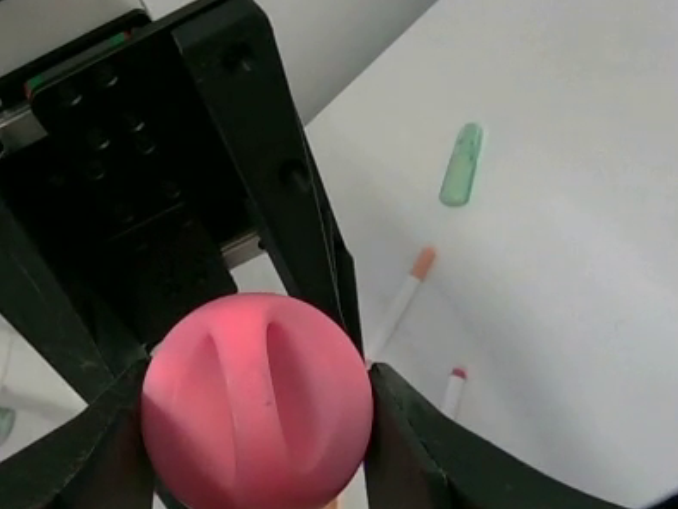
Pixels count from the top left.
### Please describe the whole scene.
A black gripper reaches over a white surface, with a round pink object that has a raised ridge between its jaws. To the right lie a green rounded piece and two slim white sticks, one with an orange end and one with a red end.

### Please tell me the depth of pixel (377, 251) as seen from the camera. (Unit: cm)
The camera is 67.1cm from pixel (377, 251).

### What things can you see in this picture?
A black gripper, a round pink cap-like object, a green capsule-shaped object and white pens or markers on a white surface are in view.

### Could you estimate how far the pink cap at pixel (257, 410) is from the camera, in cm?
11.3cm from the camera.

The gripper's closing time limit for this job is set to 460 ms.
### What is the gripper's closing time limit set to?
460 ms

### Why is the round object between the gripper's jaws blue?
The round object between the jaws is pink, not blue.

